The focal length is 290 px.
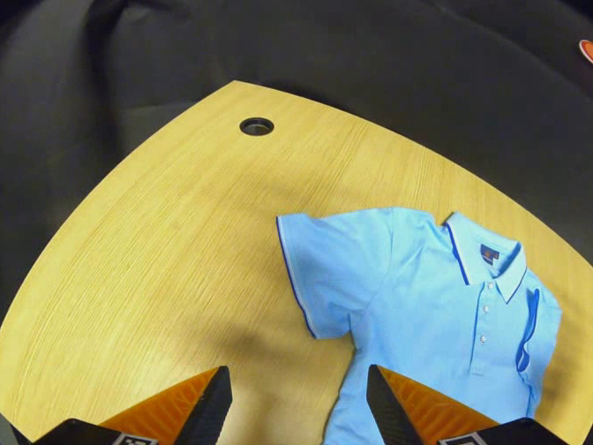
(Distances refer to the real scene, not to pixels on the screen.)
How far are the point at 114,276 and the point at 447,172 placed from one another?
53.7cm

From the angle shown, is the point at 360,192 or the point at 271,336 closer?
the point at 271,336

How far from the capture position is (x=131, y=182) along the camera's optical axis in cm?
34.1

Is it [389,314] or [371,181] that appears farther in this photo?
[371,181]

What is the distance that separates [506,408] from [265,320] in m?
0.358

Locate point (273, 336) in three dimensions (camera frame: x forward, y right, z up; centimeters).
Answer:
(25.7, -2.3, -12.7)

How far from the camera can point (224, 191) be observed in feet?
1.158

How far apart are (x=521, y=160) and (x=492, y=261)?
0.755 feet

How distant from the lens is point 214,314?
0.261m

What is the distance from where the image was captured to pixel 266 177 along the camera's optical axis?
0.375 metres

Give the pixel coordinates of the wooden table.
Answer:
(159,277)

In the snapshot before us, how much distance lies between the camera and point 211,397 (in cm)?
10.1

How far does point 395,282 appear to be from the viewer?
30.6 centimetres

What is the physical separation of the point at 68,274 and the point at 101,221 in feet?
0.287

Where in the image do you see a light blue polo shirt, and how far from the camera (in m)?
[431, 321], 0.281 m

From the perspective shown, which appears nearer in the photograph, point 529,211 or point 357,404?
point 357,404

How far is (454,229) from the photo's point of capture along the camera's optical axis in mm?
359

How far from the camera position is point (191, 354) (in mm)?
233

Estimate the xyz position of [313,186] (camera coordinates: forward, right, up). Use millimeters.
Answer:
(377, 23, 55)
